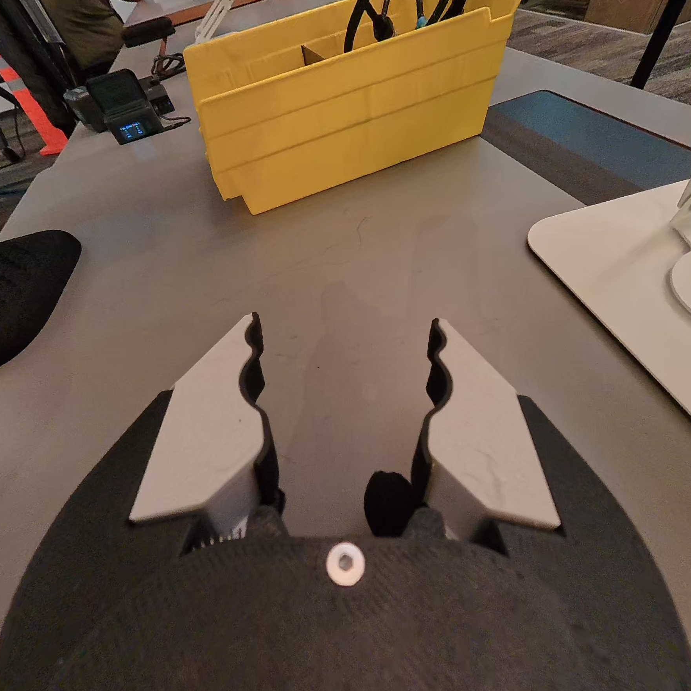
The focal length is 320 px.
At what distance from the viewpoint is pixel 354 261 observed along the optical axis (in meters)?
0.26

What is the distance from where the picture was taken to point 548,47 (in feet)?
7.57

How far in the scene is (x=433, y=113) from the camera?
1.011 ft

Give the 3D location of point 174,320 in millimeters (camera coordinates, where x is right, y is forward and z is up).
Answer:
(-139, 254, 20)

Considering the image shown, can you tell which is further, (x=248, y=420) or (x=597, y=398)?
(x=597, y=398)

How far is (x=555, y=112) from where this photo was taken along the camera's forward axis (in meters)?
0.35

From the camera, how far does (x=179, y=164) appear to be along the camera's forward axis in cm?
43.4

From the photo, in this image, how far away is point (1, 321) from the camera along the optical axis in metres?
0.26

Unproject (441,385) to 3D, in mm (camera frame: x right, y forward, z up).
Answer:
(30, 101, -13)

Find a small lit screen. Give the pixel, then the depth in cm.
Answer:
[132, 131], 51.2 cm

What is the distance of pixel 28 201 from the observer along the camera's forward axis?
17.36 inches

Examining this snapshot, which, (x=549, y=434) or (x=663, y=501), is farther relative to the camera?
(x=663, y=501)

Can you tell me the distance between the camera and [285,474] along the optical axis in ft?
0.56

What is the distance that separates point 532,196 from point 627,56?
9.559 ft

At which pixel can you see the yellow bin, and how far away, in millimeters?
(351, 127), 290 millimeters

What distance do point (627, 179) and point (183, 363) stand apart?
386 millimetres

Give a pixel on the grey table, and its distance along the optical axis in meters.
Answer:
[213, 257], 0.296 meters

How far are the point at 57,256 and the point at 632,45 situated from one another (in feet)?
11.06

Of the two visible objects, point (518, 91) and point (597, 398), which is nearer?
point (597, 398)

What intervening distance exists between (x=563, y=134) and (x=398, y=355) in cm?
31.4
